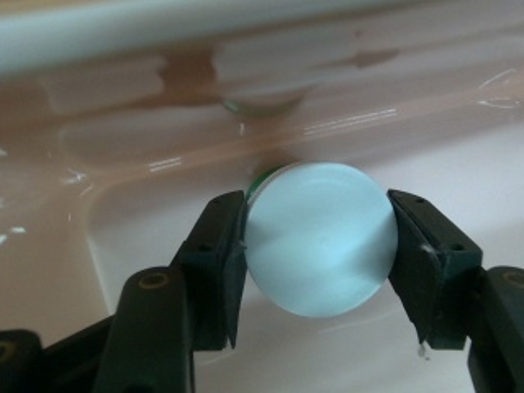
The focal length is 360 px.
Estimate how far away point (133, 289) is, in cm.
6.6
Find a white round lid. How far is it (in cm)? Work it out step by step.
Position in the image: (320, 238)
Opposite edges: (320, 162), (320, 316)
Span in the image = 316 - 162 = 154 px
True span: about 4.0 cm
Depth = focal length * true span / span in the image = 360 * 4.0 / 154 = 9.4 cm
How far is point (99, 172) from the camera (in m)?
0.136
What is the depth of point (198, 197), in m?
0.144
